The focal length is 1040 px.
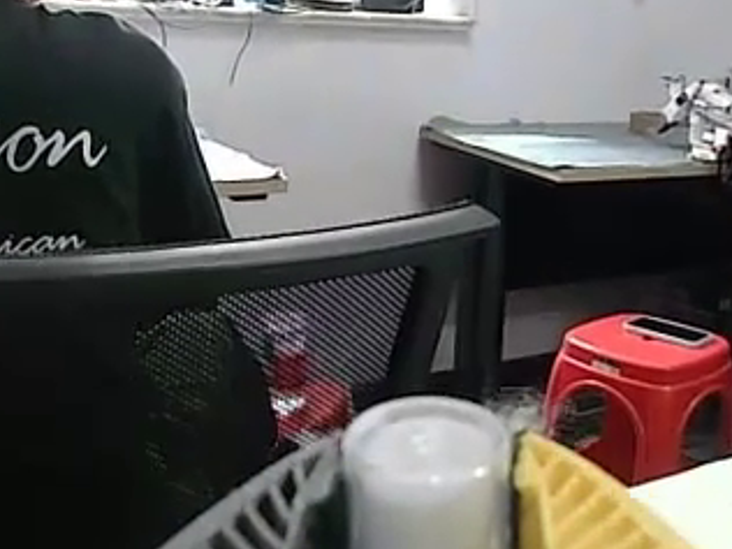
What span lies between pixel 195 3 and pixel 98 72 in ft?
4.521

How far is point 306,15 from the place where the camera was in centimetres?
220.3

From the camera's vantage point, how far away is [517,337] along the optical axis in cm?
231.4

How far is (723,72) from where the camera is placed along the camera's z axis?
8.688 ft

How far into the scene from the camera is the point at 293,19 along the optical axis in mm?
2194

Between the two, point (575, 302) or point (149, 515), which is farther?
point (575, 302)

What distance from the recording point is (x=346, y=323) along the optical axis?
1.999ft

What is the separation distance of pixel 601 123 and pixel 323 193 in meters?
0.706

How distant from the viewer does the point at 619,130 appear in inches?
92.09

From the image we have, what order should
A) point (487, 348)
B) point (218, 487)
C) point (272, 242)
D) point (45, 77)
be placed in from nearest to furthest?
1. point (272, 242)
2. point (218, 487)
3. point (45, 77)
4. point (487, 348)

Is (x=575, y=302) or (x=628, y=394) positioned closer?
(x=628, y=394)

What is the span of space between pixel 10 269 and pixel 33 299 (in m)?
0.017

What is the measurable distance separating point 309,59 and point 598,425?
3.244 ft

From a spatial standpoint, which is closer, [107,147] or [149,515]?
[149,515]

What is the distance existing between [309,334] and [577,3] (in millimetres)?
2035

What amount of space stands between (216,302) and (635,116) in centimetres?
205.1

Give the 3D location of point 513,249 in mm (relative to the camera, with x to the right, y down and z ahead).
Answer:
(315, -54, 2219)

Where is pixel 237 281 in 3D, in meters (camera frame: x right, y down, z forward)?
(-0.062, 0.003, 0.519)

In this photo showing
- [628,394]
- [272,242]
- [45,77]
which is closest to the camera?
[272,242]

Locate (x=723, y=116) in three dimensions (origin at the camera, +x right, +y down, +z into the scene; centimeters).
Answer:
(72.1, -31.7, 204.1)

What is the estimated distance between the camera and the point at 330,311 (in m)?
0.595

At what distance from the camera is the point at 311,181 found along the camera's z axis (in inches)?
89.41

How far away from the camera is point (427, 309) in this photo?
25.32 inches
